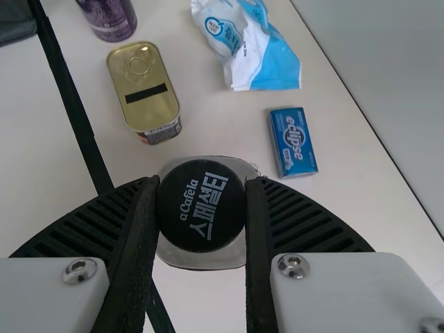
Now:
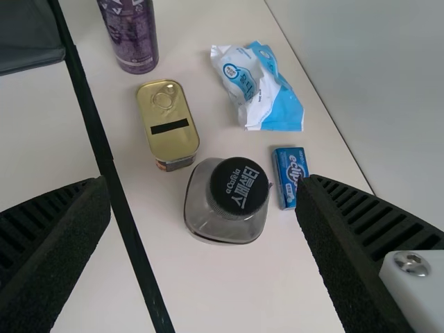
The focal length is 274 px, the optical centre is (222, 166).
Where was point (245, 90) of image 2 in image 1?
[231, 47]
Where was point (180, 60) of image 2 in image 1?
[160, 22]
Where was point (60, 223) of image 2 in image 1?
on the gripper
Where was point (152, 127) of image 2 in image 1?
[126, 96]
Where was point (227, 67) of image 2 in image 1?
[209, 22]
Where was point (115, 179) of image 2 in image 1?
[97, 156]
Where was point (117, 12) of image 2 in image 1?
out of view
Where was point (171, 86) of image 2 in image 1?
[145, 49]
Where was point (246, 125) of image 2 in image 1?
[232, 86]
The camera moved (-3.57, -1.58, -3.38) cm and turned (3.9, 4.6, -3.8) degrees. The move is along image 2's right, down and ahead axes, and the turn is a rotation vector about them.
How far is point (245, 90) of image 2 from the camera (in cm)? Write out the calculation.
Same point in image 1: (231, 47)
Lens distortion: small
Corrected for the turn = (231, 47) rotated by (-3.9, -4.6, 3.8) degrees = (216, 69)
Parallax in x = 216 - 245 = -29 px
Pixels from centre = 216 - 222 = -6 px
Depth = (focal length × move right - pixels from centre × move ahead) / parallax = (274 × (-3.57) - (-6) × (-3.38)) / (-29) = (-978.18 - 20.28) / (-29) = -998.46 / (-29) = 34.4 cm
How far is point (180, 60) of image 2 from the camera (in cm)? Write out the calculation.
Same point in image 1: (160, 22)
Lens distortion: small
Corrected for the turn = (160, 22) rotated by (-3.9, -4.6, 3.8) degrees = (148, 38)
Parallax in x = 148 - 180 = -32 px
Pixels from centre = 148 - 222 = -74 px
Depth = (focal length × move right - pixels from centre × move ahead) / parallax = (274 × (-3.57) - (-74) × (-3.38)) / (-32) = (-978.18 - 250.12) / (-32) = -1228.3 / (-32) = 38.4 cm
